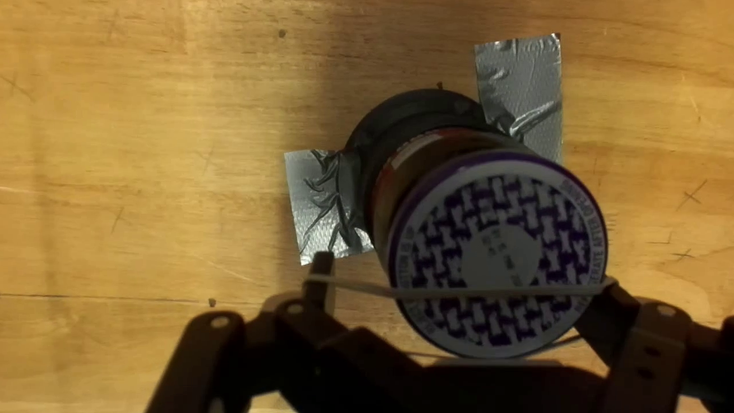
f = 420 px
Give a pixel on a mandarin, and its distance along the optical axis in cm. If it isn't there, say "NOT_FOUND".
NOT_FOUND
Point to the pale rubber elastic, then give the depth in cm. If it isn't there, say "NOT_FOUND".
x=458, y=293, 12.8 centimeters
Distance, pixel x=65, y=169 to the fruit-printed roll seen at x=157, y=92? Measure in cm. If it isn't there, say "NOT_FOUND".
NOT_FOUND
